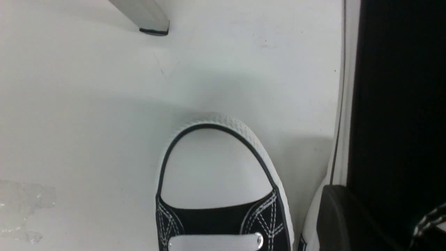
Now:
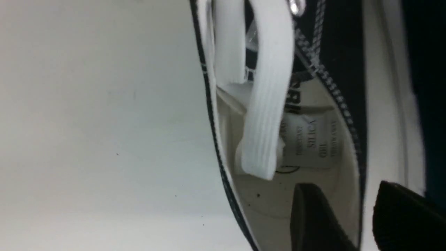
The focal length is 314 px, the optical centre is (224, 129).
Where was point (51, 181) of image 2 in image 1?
out of view
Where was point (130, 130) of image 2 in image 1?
out of view
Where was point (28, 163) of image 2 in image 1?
out of view
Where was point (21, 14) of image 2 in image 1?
out of view
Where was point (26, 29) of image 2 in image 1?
out of view
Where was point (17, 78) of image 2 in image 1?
out of view
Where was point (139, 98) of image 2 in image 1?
out of view
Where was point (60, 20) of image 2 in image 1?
out of view
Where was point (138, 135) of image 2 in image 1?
out of view
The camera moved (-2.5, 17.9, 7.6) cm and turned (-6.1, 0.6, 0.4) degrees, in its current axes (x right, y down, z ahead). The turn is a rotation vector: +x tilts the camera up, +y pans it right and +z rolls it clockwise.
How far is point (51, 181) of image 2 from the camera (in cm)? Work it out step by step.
Same point in image 1: out of view, so can't triangulate
Depth ≈ 19.6 cm
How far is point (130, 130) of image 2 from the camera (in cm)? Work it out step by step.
Same point in image 1: out of view, so can't triangulate
Depth ≈ 19.2 cm
